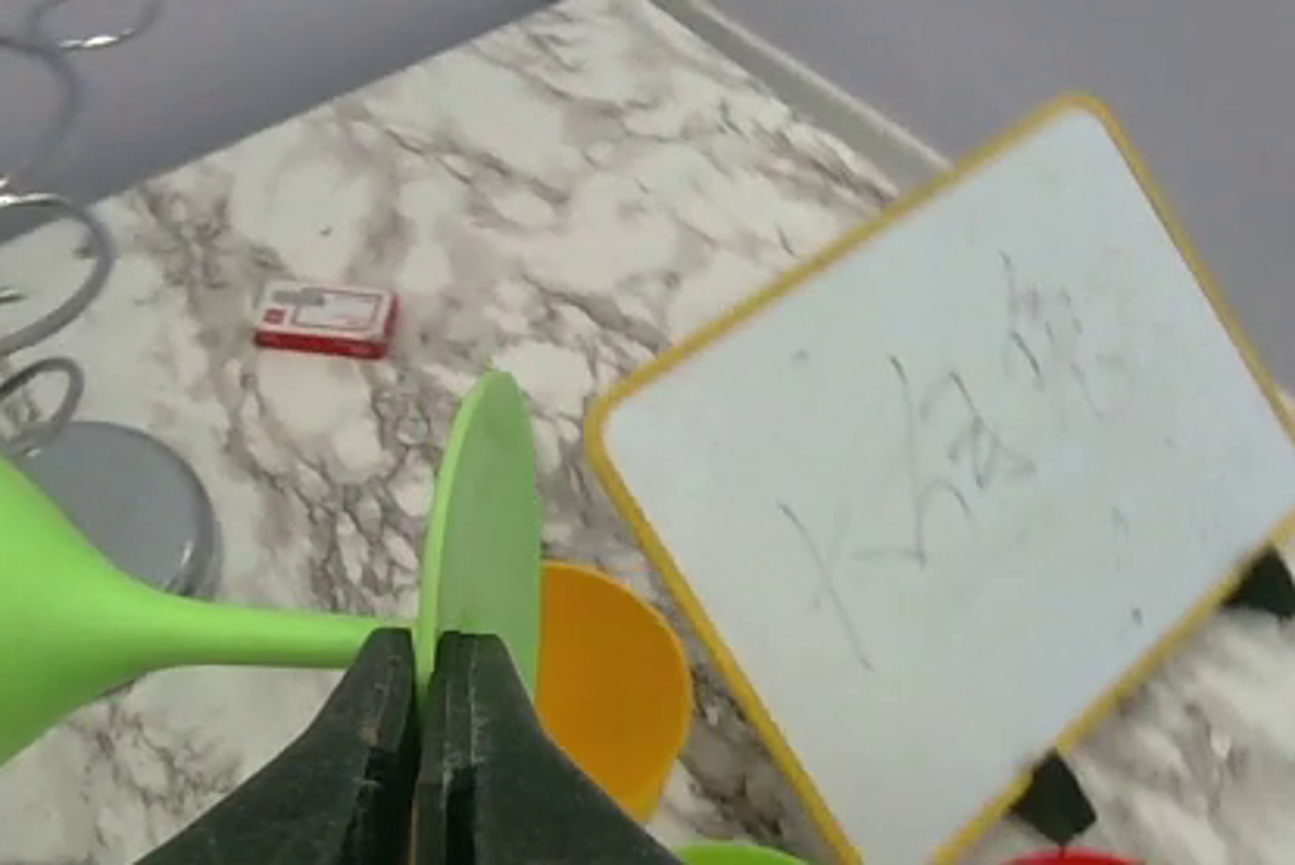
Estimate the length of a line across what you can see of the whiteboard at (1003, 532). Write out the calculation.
Actual size ≈ 20.8 cm
Edge pixels: (825, 253), (1110, 698)
Apparent size = √((1110 − 825)² + (698 − 253)²) = 528 px
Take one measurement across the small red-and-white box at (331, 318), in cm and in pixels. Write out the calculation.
Actual size ≈ 7.5 cm
Edge pixels: (256, 310), (395, 326)
Apparent size = √((395 − 256)² + (326 − 310)²) = 140 px
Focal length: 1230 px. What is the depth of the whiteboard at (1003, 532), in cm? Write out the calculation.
Depth = focal length × actual size ÷ apparent size = 1230 × 20.8 ÷ 528 = 48.5 cm
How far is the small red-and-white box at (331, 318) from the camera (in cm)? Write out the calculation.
Depth = focal length × actual size ÷ apparent size = 1230 × 7.5 ÷ 140 = 65.9 cm
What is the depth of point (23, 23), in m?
0.664
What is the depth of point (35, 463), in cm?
58.7
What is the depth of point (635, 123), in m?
0.742
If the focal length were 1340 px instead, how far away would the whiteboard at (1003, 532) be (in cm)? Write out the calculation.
Depth = focal length × actual size ÷ apparent size = 1340 × 20.8 ÷ 528 = 52.8 cm
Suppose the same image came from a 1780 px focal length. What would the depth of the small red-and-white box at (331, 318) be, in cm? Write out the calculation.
Depth = focal length × actual size ÷ apparent size = 1780 × 7.5 ÷ 140 = 95.4 cm
